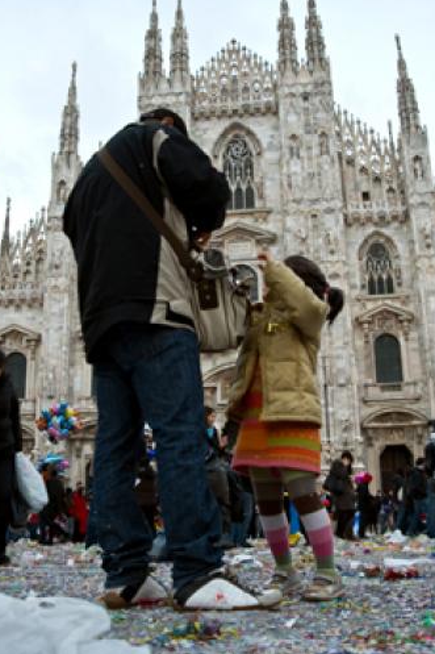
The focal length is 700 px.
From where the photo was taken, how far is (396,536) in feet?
34.9

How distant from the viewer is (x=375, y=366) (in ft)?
79.0

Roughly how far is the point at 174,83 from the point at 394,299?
12.0 meters

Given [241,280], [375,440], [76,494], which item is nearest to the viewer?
[241,280]

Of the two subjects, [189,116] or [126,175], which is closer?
[126,175]

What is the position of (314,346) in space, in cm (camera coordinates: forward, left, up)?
(387, -54, -11)

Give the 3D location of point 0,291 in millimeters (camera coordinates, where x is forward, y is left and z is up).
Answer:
(26619, 8211, 1360)

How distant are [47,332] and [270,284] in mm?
22199

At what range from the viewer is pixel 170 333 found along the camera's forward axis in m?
3.03

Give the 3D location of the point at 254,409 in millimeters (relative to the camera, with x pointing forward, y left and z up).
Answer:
(3861, -202, -452)

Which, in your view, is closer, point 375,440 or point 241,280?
point 241,280

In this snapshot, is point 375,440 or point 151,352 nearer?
point 151,352

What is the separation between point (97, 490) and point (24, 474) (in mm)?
2888

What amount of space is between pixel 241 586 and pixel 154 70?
26950 mm

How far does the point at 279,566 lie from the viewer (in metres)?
4.08

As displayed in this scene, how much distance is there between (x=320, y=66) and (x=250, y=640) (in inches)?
1065

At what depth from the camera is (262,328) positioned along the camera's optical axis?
386 centimetres

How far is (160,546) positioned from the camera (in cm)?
772

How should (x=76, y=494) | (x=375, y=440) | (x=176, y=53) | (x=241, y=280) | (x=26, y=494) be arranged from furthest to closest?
(x=176, y=53) > (x=375, y=440) > (x=76, y=494) > (x=26, y=494) > (x=241, y=280)

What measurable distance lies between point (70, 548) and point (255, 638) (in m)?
9.52

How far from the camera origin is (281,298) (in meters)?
3.74

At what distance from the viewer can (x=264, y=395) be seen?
367 cm

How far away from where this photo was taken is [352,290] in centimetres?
2469
